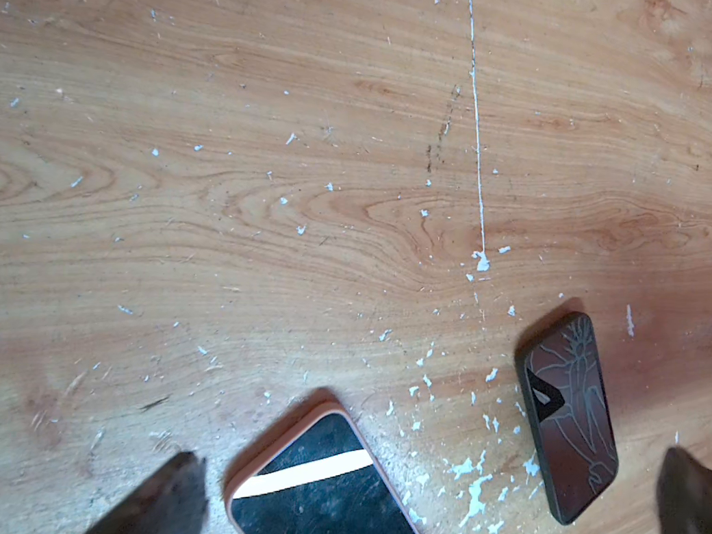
From the camera's view, which way, right or left, would the gripper need to slide to meet the dark-cased phone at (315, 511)?
=> left
Would a gripper entering from the right border of the photo reach the dark phone case at (557, 359) sooner than one entering from the left border?
=> yes
